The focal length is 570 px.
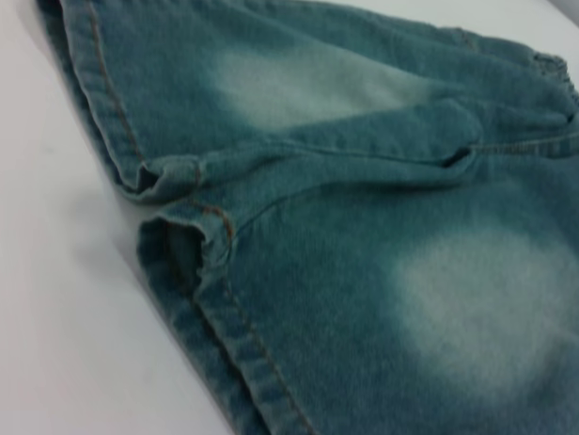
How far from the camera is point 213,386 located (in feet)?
0.695

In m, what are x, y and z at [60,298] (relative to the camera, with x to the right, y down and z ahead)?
(-0.083, 0.029, 0.207)

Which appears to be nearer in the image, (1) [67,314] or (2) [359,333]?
(1) [67,314]

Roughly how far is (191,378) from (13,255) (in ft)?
0.259

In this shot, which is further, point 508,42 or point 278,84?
point 508,42

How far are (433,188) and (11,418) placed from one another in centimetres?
25.8

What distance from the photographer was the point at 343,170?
0.287 m

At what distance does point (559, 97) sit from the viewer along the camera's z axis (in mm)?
495

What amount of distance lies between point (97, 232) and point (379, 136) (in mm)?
172

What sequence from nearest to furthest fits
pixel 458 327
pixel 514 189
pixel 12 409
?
pixel 12 409
pixel 458 327
pixel 514 189

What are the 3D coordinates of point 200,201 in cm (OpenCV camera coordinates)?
(-3.7, -0.7, 23.7)

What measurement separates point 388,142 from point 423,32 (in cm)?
21.4

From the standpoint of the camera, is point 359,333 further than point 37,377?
Yes

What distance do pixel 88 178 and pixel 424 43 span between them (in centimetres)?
31.2

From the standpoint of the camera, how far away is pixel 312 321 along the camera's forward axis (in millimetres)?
249

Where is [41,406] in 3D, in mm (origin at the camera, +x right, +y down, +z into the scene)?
(-78, 60, 182)

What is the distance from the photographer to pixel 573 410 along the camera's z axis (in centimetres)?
28.4

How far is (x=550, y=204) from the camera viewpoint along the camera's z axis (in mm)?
414

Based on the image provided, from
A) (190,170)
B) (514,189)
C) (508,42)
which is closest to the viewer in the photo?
(190,170)

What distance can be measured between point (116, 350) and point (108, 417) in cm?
2.4

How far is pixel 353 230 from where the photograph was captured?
300mm

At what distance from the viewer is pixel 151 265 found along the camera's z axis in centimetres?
23.1

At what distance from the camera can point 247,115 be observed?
1.077 feet
